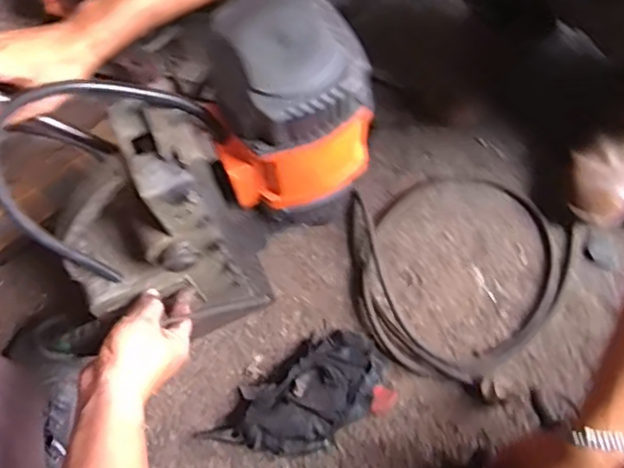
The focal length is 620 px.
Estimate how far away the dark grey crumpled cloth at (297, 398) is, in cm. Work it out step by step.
Edge pixels: (202, 438), (364, 335)
Physical span: about 24.4 cm
Span in pixels = sqrt((364 - 202)^2 + (438 - 335)^2) = 192 px
Distance = focal length * physical span / span in pixels = 620 * 24.4 / 192 = 78.8 cm
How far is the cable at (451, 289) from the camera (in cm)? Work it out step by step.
Edge pixels: (347, 231), (584, 231)
Physical span: about 32.3 cm
Span in pixels = 584 - 347 = 237 px
Distance = focal length * physical span / span in pixels = 620 * 32.3 / 237 = 84.5 cm
